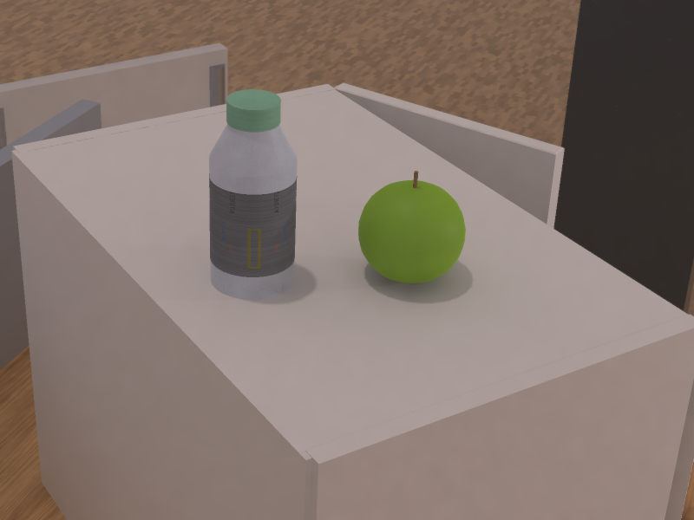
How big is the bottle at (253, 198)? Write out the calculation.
Real size: about 12.1 cm
Edge pixels: (253, 89), (253, 299)
Apparent size = 299 - 89 = 210 px
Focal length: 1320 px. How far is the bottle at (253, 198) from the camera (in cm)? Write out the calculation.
Distance from the camera = focal length * real size / apparent size = 1320 * 12.1 / 210 = 76.1 cm
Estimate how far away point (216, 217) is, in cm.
74.6
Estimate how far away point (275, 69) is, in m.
4.383
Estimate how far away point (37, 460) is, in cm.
109.1
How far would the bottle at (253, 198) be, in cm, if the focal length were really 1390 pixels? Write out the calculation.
Distance from the camera = focal length * real size / apparent size = 1390 * 12.1 / 210 = 80.1 cm
